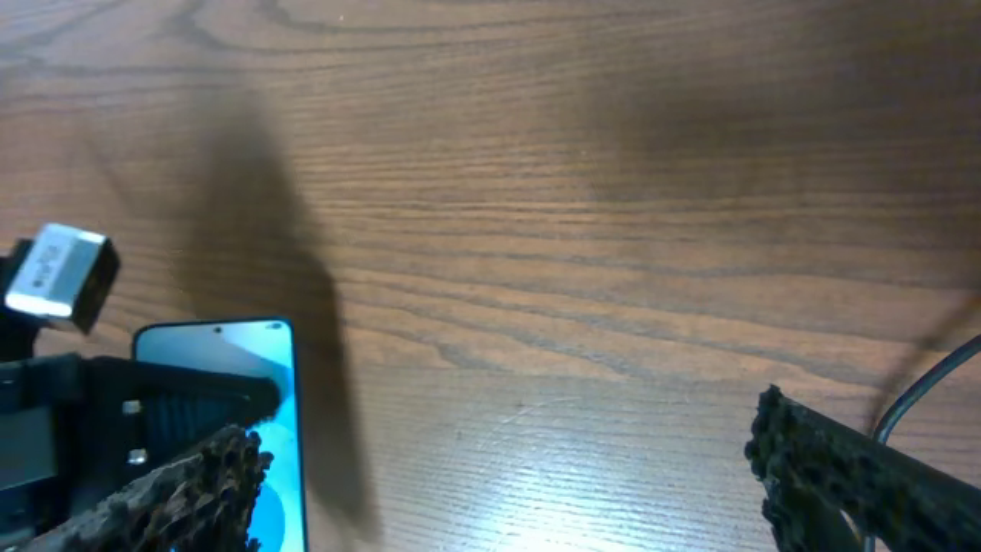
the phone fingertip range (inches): 7.6
